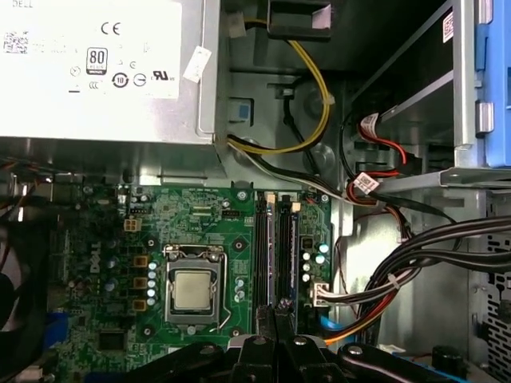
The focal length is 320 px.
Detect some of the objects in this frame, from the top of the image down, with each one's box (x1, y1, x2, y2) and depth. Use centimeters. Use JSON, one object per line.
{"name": "red cable", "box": [358, 125, 407, 165], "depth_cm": 23.3}
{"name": "red cable", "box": [365, 170, 400, 178], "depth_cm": 22.5}
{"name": "red cable", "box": [346, 182, 376, 206], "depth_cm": 25.6}
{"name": "green motherboard", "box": [49, 185, 331, 383], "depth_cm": 26.9}
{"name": "black cable bundle", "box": [358, 215, 511, 344], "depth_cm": 22.2}
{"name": "black cooling fan", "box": [0, 222, 50, 381], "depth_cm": 20.3}
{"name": "silver CPU processor", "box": [164, 244, 228, 330], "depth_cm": 26.6}
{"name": "red cable", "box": [366, 293, 396, 320], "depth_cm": 22.4}

